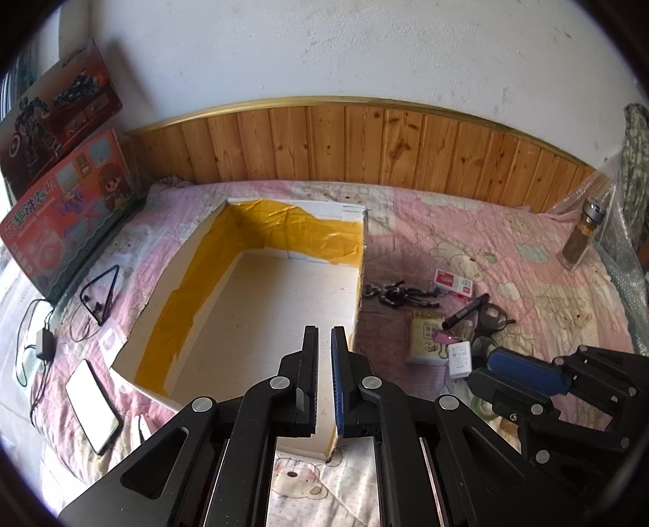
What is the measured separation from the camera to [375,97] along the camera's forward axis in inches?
18.16

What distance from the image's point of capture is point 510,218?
521 millimetres

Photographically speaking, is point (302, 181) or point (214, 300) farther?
point (302, 181)

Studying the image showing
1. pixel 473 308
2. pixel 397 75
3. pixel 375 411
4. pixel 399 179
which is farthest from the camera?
pixel 399 179

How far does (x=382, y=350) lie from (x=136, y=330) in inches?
11.86

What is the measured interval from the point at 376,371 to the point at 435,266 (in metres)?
0.224

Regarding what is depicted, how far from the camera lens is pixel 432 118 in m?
0.464

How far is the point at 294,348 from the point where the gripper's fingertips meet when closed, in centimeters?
20.5

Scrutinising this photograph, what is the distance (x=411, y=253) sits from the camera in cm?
43.3

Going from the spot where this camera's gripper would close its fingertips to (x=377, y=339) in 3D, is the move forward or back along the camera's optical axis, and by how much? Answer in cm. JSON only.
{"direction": "forward", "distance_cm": 19.4}

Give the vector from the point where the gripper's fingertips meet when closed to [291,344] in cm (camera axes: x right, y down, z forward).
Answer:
(-3.9, 6.8, 19.4)

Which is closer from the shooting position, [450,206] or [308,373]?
[308,373]

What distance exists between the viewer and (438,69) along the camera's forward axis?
0.377 m

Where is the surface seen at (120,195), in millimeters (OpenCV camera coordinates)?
(-644, -235, 589)

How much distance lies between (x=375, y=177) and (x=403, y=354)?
1.512ft

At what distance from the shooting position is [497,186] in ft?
1.773

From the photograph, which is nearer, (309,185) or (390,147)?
(390,147)

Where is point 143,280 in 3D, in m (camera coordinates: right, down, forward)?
(-0.354, 0.025, 0.410)

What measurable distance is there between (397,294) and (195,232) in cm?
30.7

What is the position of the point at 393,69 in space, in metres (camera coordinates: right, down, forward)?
(0.159, -0.436, 0.405)

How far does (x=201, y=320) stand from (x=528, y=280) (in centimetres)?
60.0

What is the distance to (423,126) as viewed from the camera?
1.587 ft

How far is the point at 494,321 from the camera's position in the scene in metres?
0.320

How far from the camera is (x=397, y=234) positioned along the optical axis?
0.479 meters

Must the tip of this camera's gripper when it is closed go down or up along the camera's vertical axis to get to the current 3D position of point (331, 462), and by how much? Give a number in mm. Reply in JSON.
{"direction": "down", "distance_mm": 180}

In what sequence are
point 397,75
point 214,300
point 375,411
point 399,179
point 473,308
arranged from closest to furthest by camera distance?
point 375,411
point 473,308
point 214,300
point 397,75
point 399,179

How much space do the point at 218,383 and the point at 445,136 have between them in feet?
2.195
